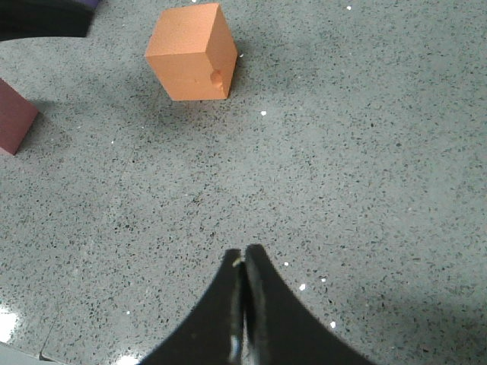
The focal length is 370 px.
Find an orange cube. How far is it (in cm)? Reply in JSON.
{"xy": [192, 49], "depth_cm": 32.0}
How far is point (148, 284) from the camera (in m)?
0.293
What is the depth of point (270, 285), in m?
0.088
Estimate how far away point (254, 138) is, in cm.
33.4
